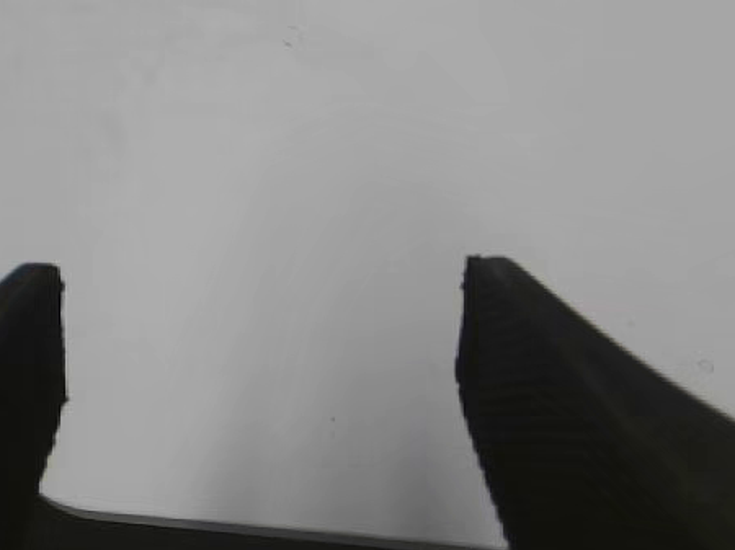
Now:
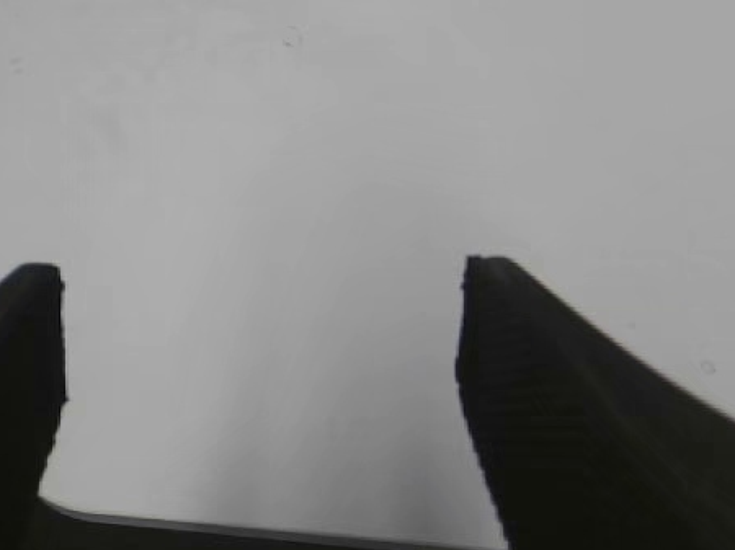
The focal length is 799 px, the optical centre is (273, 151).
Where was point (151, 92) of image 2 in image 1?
[151, 91]
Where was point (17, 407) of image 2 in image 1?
on the gripper
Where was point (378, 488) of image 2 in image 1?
[378, 487]
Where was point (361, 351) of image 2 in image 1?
[362, 351]
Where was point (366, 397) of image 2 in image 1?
[367, 396]
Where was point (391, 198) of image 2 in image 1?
[391, 198]
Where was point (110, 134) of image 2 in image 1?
[111, 133]
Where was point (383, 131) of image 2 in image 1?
[383, 131]
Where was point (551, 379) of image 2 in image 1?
on the gripper
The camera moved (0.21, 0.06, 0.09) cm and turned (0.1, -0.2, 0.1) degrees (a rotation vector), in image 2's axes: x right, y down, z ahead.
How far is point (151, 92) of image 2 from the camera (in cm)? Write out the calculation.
Match in image 1: (151, 91)
Lens distortion: small
Corrected for the turn = (151, 91) rotated by (-0.1, 0.2, -0.1) degrees = (154, 93)
Shift in x = 154 − 151 = 3 px, too small to triangulate
Depth by eye ≈ 45.7 cm
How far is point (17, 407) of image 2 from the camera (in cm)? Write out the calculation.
Match in image 1: it moves with the camera, so can't triangulate
Depth by eye ≈ 10.0 cm
